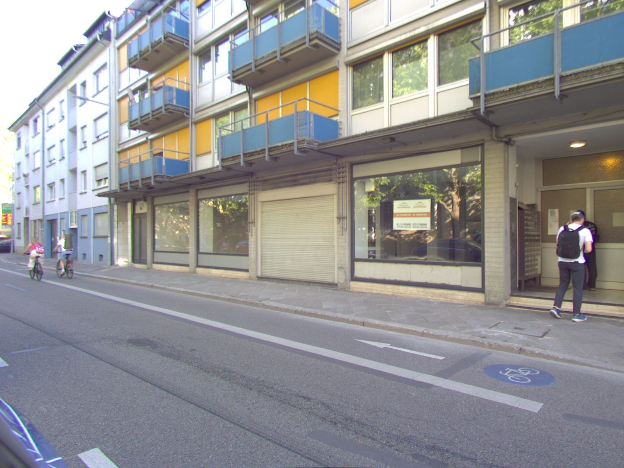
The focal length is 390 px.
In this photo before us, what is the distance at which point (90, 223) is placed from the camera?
24.6 m

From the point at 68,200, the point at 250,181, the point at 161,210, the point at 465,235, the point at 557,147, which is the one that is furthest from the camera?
the point at 68,200

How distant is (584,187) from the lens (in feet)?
28.5

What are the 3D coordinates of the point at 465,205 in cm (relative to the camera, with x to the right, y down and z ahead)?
(639, -115, 1591)

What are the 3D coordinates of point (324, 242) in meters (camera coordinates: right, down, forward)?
(0.36, 0.24, 11.15)

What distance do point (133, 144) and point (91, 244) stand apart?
317 inches

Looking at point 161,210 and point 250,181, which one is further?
point 161,210

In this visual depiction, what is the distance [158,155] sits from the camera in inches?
720

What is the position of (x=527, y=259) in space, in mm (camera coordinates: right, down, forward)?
(4585, 522, 8073)

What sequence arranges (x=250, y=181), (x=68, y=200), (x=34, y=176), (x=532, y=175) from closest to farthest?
(x=532, y=175), (x=250, y=181), (x=68, y=200), (x=34, y=176)

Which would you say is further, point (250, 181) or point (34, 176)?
point (34, 176)

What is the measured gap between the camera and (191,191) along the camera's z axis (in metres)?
16.1

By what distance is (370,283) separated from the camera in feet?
32.6

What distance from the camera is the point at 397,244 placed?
20.4 metres

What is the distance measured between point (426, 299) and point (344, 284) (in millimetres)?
2462

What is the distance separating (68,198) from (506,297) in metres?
29.5

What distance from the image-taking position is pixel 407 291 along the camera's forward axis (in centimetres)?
917

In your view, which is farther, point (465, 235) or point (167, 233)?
point (167, 233)

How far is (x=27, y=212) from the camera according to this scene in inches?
1475

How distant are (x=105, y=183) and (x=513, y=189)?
22.7m

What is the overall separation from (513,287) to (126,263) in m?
19.5

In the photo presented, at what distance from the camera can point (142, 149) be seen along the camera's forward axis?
19.6 m

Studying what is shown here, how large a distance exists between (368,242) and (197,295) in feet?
16.4
